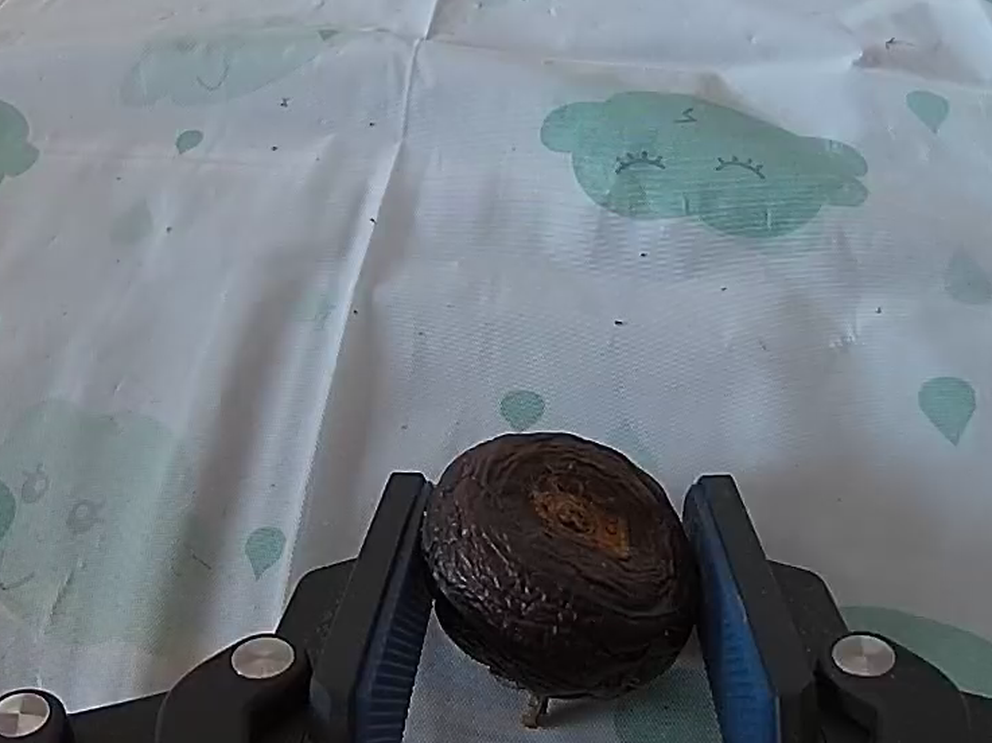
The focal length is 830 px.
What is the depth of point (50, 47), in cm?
21.6
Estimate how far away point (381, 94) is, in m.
0.194
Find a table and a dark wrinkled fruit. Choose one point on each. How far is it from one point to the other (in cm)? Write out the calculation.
Table: at (697, 23), depth ~ 21.5 cm
Dark wrinkled fruit: at (556, 575), depth ~ 9.5 cm
Difference in the image plane ~ 11.3 cm
Depth difference = 21.5 - 9.5 = 12.0 cm
Distance = sqrt(difference in the image plane**2 + depth difference**2) = sqrt(11.3**2 + 12.0**2) = 16.5 cm
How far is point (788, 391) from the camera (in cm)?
14.2
